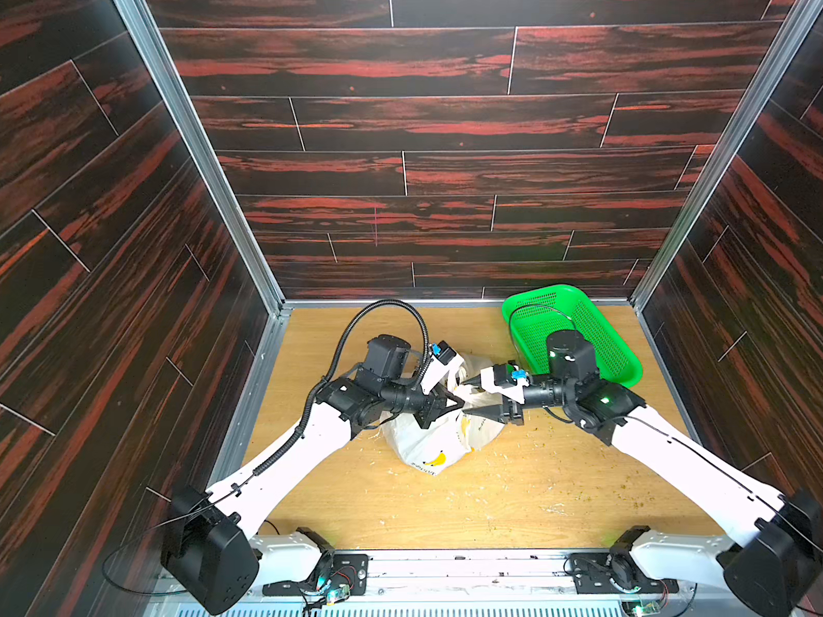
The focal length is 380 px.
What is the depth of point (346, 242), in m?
1.07
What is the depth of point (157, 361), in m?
0.75
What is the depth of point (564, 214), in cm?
99.7
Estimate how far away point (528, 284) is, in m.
1.20
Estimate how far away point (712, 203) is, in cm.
93.5
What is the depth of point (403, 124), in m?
0.82
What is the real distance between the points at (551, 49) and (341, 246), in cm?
67.6
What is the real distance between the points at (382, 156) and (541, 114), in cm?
36.2
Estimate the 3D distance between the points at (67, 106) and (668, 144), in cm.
112.8
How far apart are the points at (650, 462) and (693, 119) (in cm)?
77.4
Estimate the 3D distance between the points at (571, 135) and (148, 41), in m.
0.85
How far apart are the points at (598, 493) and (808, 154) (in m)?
0.77
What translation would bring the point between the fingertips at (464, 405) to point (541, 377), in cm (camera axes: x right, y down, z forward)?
12.2, -6.4, -10.2
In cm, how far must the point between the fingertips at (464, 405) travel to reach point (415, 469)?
17.9
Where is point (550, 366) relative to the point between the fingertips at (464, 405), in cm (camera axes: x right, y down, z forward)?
12.9, -8.3, -12.8
